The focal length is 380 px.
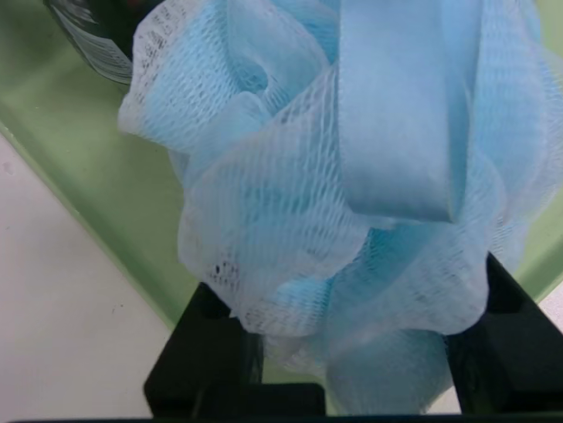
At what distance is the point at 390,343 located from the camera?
90 millimetres

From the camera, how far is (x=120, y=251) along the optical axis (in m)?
0.17

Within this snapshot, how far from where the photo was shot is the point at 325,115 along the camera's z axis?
66 millimetres

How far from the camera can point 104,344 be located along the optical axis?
172 mm

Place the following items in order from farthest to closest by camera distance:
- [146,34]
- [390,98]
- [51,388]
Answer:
[51,388], [146,34], [390,98]

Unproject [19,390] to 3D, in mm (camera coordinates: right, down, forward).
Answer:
(-113, 78, 173)

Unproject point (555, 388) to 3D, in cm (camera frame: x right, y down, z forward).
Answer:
(5.1, 3.3, 6.5)

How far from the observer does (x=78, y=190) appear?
17.6 cm

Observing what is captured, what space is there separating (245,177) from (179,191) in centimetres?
10.6

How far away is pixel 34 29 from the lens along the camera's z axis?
7.18 inches

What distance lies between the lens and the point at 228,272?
82 mm

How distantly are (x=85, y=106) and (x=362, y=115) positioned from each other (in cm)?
15.6

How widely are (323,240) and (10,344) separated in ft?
0.56

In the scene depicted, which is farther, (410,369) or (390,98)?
(410,369)

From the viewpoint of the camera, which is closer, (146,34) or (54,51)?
(146,34)

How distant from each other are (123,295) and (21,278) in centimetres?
4.6

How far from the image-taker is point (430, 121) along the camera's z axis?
0.06 meters

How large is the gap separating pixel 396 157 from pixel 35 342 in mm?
181

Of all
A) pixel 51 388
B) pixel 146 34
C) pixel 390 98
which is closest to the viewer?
pixel 390 98

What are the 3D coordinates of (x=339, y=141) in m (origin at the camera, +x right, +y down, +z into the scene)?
(0.010, -0.012, 0.065)

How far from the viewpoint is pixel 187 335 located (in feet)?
0.28
